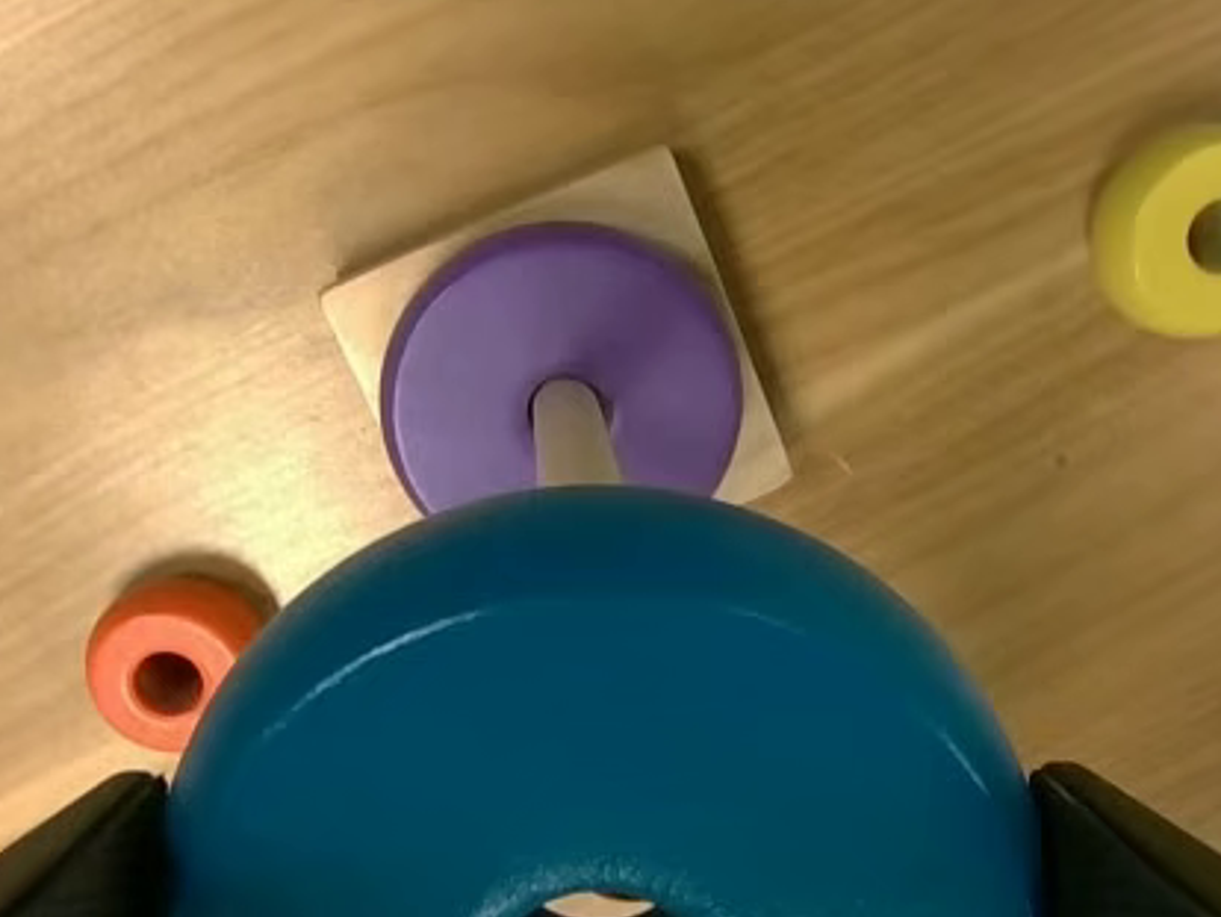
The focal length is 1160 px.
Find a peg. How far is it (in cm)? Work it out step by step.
Position in the image: (570, 437)
Opposite edges: (536, 437), (606, 429)
Size in the image = √((606 − 536)² + (437 − 429)²) = 70 px
Physical size ≈ 1.3 cm
Distance = focal length × physical size ÷ size in the image = 1160 × 1.3 ÷ 70 = 21.5 cm
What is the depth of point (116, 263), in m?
0.269
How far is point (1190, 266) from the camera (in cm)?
26.1
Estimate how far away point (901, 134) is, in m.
0.270
